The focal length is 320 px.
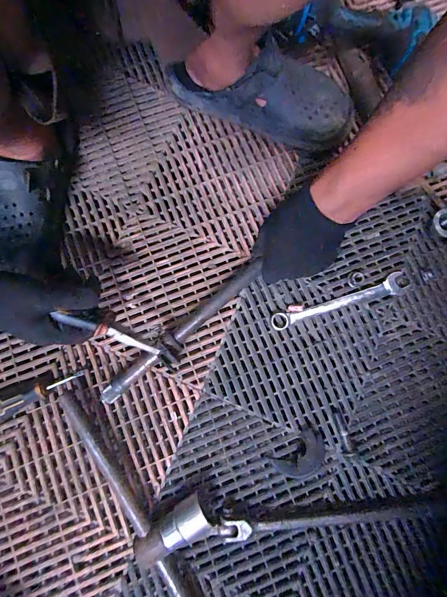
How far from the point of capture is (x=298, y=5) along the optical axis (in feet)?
0.761

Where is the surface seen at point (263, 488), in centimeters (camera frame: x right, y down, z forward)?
(5.2, 24.9, 41.6)

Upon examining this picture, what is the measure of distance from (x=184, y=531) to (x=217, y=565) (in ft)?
0.274

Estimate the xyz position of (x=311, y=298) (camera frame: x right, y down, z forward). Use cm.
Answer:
(12.7, 0.0, 45.8)

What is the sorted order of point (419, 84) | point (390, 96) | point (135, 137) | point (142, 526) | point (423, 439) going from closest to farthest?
point (419, 84)
point (390, 96)
point (142, 526)
point (423, 439)
point (135, 137)

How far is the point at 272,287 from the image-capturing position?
1.523 feet

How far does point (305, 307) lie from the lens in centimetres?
46.0

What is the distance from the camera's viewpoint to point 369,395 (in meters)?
0.440

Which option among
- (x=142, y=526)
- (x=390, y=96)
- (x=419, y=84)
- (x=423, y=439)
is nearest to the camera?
(x=419, y=84)

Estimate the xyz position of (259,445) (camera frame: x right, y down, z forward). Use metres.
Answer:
(0.049, 0.199, 0.428)

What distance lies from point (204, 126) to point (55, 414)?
0.478 metres

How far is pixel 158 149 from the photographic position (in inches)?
19.63

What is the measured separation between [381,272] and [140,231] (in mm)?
360

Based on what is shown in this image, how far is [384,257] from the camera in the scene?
1.539 ft

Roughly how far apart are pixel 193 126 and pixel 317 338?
1.254ft

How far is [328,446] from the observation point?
1.394ft

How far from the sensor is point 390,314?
0.454 meters

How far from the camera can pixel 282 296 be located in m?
0.461

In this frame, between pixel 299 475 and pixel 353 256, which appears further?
pixel 353 256

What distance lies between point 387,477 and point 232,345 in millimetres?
270

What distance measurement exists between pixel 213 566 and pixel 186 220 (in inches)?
18.19

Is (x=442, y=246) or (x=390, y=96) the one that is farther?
(x=442, y=246)

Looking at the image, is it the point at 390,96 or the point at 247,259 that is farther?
the point at 247,259
